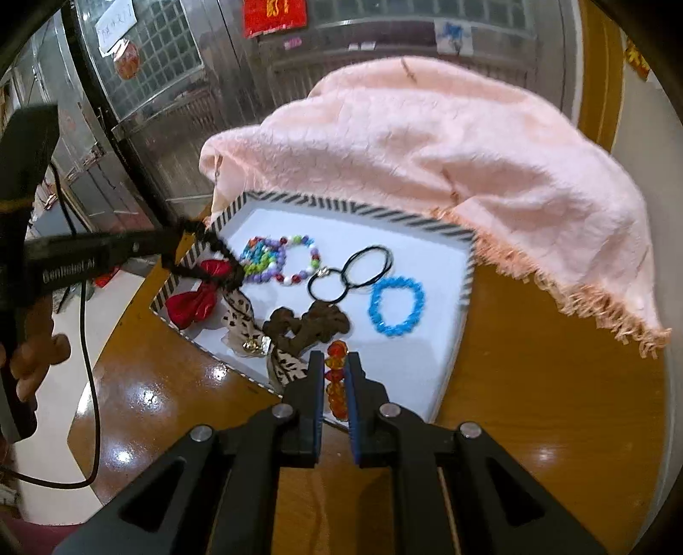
Question: Tell me the distance from the camera to the point at (278, 140). (in mm) Number only.
Answer: 325

Question: Distance of the point at (219, 142) from the lens? (in mm) Number only.
Answer: 380

Question: Going by depth from the camera, is the point at (359, 317) the nearer one relative to the point at (456, 84)? True or false?
Answer: True

Question: Pick the farther one: the point at (251, 281) or the point at (205, 183).
Answer: point at (205, 183)

Question: What is the depth value of the point at (459, 153)? (in mm) Number only.
Answer: 257

